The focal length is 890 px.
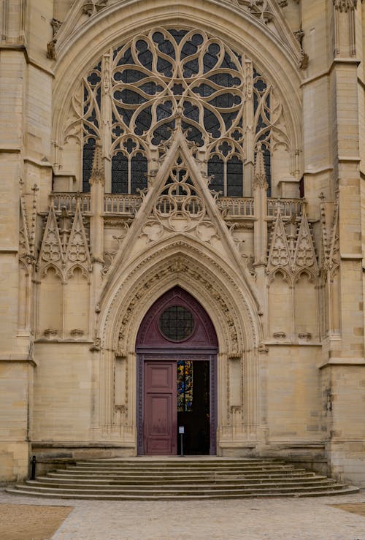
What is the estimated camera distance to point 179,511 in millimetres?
16484

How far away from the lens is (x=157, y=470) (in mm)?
19984

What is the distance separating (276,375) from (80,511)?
7555 millimetres

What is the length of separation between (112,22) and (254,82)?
170 inches

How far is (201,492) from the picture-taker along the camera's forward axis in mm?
18766

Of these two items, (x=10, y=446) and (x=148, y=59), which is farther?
(x=148, y=59)

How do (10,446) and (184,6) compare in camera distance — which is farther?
(184,6)

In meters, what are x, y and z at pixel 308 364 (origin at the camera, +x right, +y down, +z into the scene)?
(3.19, 2.40, 22.47)

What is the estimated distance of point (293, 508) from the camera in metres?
16.9

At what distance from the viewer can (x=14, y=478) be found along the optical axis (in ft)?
66.5

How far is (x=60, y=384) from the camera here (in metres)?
21.9

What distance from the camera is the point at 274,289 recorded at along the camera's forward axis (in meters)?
22.9

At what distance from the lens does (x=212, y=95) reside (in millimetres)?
24891

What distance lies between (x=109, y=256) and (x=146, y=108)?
15.6 feet

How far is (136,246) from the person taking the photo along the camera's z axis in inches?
901

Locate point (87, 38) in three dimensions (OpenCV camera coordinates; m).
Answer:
(-2.63, -6.43, 24.62)

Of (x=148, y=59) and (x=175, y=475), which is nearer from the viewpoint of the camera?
(x=175, y=475)

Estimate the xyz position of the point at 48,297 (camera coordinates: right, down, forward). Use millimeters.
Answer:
(-3394, 684, 22469)

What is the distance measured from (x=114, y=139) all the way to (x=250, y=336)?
6.66 meters

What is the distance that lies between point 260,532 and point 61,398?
9.14 m

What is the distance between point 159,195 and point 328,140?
4749 millimetres
